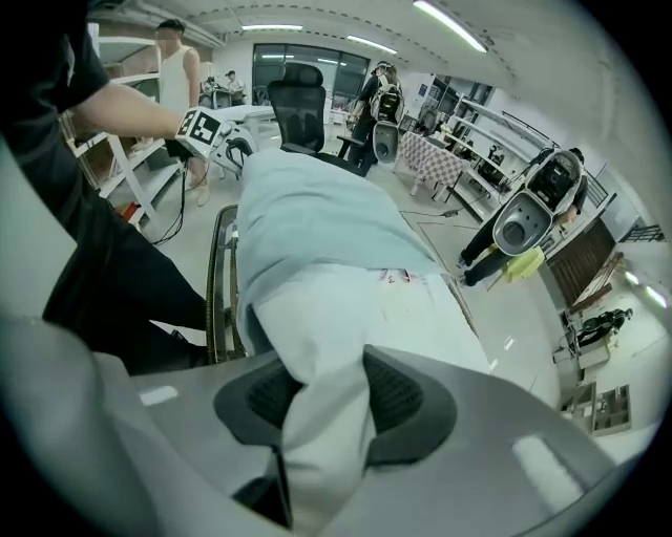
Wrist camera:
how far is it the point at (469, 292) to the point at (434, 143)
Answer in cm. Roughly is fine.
203cm
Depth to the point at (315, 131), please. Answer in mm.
1031mm
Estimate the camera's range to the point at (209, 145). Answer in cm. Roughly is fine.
21cm
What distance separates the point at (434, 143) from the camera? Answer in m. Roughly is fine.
1.65m
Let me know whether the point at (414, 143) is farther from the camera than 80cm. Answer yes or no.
yes
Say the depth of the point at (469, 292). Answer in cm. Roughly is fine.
132cm
